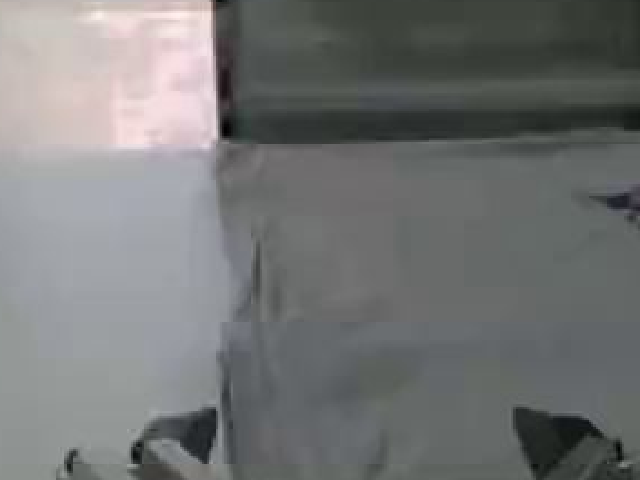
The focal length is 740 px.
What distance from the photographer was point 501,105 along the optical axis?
1237 millimetres

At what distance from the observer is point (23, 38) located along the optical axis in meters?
1.67

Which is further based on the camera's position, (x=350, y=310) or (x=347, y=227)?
(x=347, y=227)

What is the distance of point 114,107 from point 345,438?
5.189 feet

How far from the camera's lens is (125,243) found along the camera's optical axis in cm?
45.9

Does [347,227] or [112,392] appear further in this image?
[347,227]

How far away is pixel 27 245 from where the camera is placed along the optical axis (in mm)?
455

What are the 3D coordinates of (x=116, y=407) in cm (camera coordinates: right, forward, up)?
(-8.4, 30.2, -6.9)

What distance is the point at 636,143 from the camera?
0.68 metres

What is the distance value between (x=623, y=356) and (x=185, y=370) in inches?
7.92

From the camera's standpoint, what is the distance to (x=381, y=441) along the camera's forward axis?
0.920 ft

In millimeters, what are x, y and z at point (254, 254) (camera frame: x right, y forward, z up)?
(-39, 445, -9)

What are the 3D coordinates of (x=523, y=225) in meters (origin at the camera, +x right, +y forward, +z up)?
(0.136, 0.489, 0.010)

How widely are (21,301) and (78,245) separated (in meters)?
0.07

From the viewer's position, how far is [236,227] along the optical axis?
483 millimetres

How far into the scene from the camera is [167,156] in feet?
2.06

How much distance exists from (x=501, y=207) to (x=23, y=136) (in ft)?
4.93

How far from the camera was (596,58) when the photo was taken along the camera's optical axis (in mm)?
1457

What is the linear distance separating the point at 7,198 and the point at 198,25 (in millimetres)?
1219

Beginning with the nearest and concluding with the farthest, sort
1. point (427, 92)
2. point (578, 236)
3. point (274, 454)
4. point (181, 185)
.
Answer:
point (274, 454), point (578, 236), point (181, 185), point (427, 92)

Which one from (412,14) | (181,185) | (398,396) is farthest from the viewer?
(412,14)

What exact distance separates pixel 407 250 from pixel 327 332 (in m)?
0.11

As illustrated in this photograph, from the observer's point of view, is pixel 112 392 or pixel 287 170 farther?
pixel 287 170
